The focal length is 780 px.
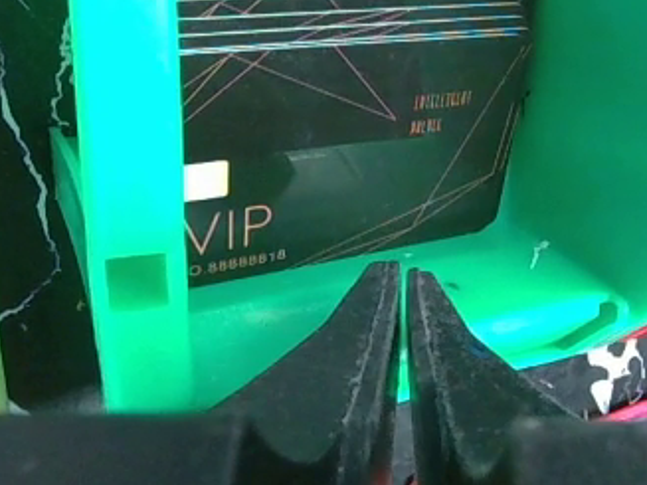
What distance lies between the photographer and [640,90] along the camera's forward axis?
15.4 centimetres

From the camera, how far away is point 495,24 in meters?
0.170

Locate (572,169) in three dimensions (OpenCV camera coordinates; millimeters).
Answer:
(58, -17, 176)

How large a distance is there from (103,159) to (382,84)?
0.271 feet

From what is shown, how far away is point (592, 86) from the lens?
166mm

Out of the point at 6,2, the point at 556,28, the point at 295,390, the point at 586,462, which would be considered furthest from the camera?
the point at 556,28

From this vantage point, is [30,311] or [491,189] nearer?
[30,311]

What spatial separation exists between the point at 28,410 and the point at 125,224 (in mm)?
83

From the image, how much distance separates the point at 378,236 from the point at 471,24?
53 millimetres

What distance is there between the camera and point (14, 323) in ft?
0.538

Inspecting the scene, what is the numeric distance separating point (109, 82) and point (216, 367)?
0.197 feet

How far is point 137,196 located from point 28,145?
0.063 meters

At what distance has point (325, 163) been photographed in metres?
0.169

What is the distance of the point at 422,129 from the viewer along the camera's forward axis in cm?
17.5

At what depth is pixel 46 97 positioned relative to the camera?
0.154 m

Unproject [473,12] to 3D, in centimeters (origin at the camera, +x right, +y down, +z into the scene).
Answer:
(3.4, -5.1, 16.8)

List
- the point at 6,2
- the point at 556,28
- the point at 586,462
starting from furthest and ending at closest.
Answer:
the point at 556,28 → the point at 6,2 → the point at 586,462

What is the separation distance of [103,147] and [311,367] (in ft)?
0.122

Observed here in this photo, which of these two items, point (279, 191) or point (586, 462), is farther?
point (279, 191)

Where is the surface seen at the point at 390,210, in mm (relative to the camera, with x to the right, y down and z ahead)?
(16, -7, 180)

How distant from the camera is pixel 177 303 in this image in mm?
112

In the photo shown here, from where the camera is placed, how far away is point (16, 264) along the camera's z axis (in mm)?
161
